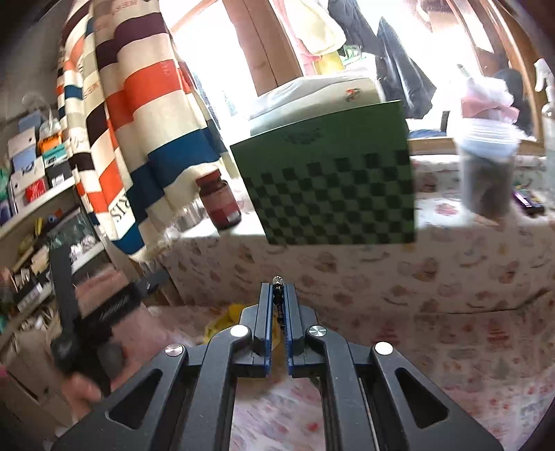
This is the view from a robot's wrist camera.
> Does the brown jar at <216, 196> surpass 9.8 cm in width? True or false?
False.
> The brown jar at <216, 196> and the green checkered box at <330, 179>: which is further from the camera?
The brown jar.
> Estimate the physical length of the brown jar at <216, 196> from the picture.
Approx. 9.9 cm.
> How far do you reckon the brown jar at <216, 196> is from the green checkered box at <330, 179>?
Approx. 21.9 cm.
